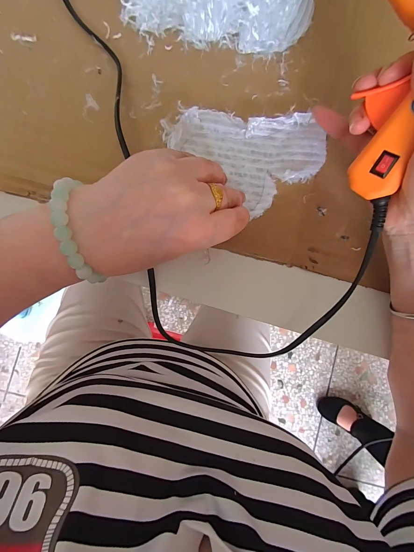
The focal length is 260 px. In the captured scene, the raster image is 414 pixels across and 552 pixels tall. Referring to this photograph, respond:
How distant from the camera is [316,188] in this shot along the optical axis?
9.48 inches

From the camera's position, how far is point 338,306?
0.21 meters

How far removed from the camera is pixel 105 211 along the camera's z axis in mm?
163

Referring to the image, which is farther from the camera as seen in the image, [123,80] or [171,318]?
[171,318]

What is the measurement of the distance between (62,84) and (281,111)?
191 millimetres

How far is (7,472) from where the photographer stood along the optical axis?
0.13 m

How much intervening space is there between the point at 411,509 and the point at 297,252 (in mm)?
206

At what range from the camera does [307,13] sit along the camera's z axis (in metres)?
0.24

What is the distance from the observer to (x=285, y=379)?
1.02 m

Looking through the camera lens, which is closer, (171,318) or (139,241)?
(139,241)

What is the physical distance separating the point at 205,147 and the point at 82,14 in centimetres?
15.7

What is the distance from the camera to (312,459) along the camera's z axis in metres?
0.20

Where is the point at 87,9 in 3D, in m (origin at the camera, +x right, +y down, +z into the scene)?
(-0.105, -0.234, 0.231)

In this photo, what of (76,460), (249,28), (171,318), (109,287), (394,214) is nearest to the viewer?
(76,460)

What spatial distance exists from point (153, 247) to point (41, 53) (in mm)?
212

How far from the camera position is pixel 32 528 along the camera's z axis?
121 millimetres

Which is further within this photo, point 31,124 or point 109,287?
point 109,287

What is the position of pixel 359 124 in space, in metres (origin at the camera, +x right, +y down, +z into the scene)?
(0.103, -0.102, 0.178)

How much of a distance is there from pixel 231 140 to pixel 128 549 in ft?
0.92

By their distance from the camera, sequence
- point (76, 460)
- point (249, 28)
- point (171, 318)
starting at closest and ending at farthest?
point (76, 460) < point (249, 28) < point (171, 318)

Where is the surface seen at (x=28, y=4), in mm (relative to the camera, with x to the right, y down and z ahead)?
(-152, -231, 225)

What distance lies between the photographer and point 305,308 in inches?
9.83

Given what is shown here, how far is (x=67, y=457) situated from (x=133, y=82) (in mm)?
281
